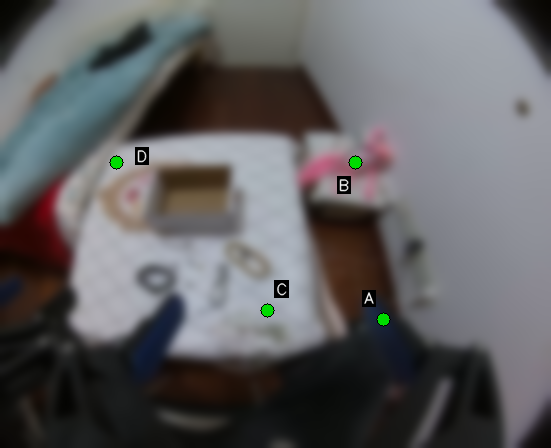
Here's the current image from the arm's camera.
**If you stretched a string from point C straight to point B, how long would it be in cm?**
74.9 cm.

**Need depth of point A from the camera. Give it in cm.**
8.5 cm.

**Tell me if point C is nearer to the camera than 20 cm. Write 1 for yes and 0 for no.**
0

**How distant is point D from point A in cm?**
70.6 cm.

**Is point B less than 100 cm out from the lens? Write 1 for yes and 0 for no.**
1

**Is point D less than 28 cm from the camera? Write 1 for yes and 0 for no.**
0

